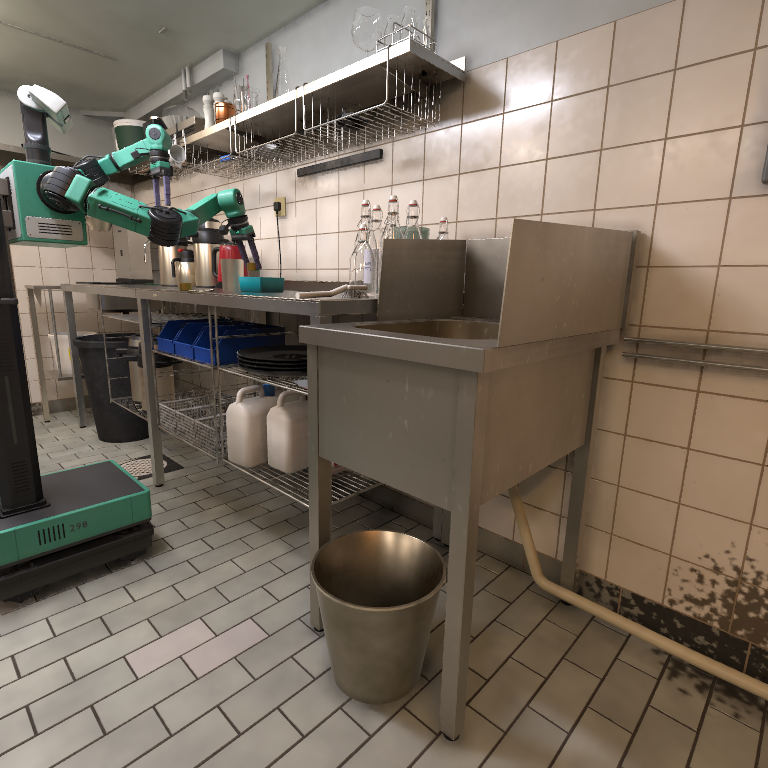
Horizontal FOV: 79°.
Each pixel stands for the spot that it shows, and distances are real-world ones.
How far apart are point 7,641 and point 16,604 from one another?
16.6 cm

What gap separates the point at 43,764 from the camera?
0.919 metres

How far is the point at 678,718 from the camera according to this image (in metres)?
1.050

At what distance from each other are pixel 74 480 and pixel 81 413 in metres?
1.557

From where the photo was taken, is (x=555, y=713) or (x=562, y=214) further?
(x=562, y=214)

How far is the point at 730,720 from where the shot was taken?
1.047 m

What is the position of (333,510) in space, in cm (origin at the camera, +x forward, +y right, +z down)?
(197.2, -21.4, 53.5)

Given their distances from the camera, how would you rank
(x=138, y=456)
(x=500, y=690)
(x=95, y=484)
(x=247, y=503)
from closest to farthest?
(x=500, y=690) < (x=95, y=484) < (x=247, y=503) < (x=138, y=456)

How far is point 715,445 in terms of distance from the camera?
1.150 m

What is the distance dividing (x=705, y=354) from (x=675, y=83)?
2.127 ft

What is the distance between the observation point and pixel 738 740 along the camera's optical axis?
100.1 cm

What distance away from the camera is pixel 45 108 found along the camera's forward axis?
1314 mm

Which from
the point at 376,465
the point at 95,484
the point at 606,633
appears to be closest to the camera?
the point at 376,465

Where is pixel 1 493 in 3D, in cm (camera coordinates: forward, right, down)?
(137.7, -112.9, 32.3)

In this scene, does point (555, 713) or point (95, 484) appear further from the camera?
point (95, 484)

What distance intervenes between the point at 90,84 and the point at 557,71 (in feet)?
8.973

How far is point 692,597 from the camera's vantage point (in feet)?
4.042

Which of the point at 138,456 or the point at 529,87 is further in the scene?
the point at 138,456

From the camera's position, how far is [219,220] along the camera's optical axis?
2.641 metres

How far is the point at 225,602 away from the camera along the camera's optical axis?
1.394 m

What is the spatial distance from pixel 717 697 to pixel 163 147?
2.310 m

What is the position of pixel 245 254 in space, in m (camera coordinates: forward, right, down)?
(1.674, -0.497, -0.465)

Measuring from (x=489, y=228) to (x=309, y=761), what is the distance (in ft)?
4.778
